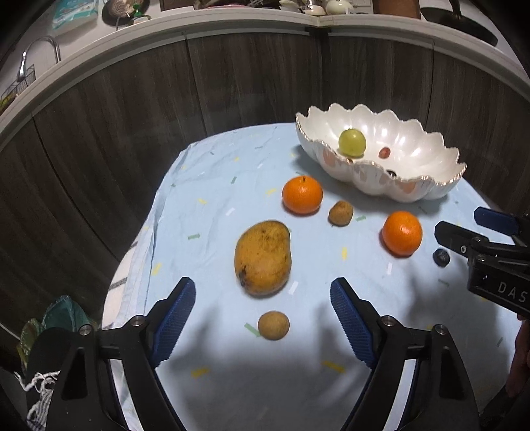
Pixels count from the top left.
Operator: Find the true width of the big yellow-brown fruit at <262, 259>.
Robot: To fit around the big yellow-brown fruit at <262, 259>, the fingers should spread 1.8 inches.
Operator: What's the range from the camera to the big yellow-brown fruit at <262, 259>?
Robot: Relative to the camera, the big yellow-brown fruit at <262, 259> sits at a depth of 5.9 inches.
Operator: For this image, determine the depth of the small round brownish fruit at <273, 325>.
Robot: The distance between the lens and the small round brownish fruit at <273, 325> is 5.1 inches.
